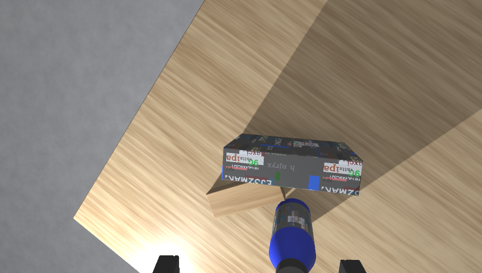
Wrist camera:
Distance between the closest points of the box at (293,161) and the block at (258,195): 1.2 centimetres
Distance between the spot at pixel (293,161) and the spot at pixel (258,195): 11.6 centimetres
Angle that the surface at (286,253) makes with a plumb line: 22 deg
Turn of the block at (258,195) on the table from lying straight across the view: 20 deg
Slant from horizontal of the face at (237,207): 0 deg
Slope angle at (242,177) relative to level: 0 deg
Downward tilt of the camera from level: 76 deg
